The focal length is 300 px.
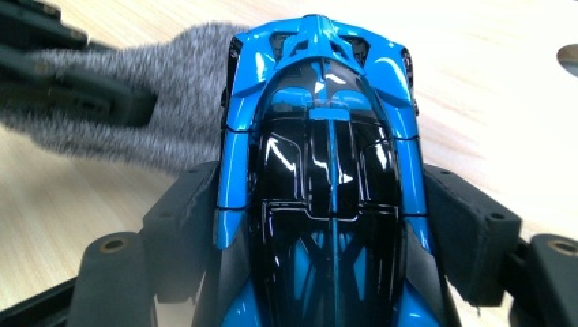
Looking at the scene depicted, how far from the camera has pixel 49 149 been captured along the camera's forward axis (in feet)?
0.51

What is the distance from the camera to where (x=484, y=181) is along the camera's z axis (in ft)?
0.61

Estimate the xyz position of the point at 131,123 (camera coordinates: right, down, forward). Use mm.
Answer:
(-80, -20, 150)

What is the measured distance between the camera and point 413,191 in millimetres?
81

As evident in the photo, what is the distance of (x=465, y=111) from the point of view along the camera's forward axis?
0.22 meters

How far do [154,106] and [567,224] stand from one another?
0.785 feet

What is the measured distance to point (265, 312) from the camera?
70 millimetres

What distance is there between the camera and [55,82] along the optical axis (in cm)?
13.3

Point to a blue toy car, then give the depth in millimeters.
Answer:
(321,170), 74 millimeters

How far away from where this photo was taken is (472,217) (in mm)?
67

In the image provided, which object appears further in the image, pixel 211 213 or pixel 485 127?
pixel 485 127

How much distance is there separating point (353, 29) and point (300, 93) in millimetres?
34

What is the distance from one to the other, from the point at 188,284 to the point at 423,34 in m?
0.28

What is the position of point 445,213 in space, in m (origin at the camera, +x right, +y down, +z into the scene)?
(0.041, 0.013, 0.077)

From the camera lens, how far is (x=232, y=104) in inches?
3.31

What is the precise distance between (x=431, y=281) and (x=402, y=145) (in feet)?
0.12

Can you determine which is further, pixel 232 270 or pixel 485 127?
pixel 485 127

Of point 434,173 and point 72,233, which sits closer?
point 434,173
